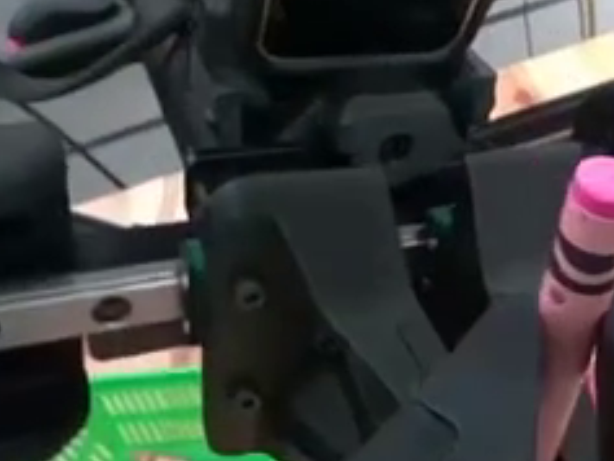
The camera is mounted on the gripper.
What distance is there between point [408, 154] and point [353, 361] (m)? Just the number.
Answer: 0.054
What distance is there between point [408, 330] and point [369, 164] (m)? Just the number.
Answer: 0.047
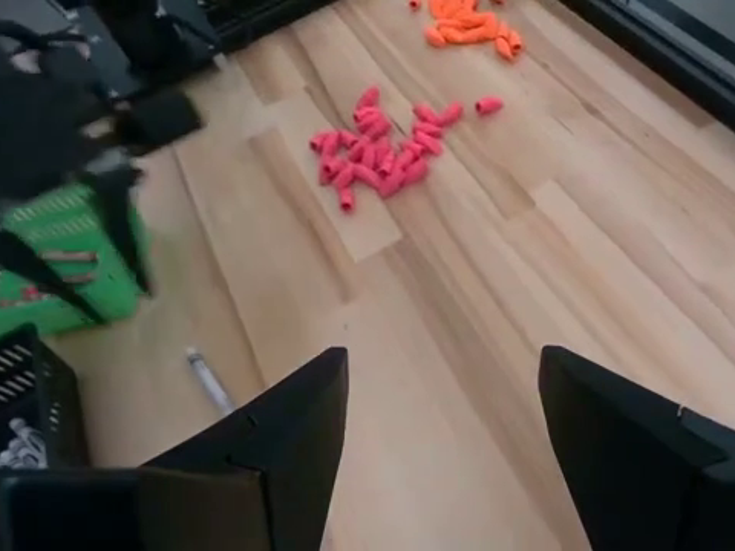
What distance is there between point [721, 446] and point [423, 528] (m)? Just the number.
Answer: 0.248
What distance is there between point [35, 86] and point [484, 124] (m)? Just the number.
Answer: 0.307
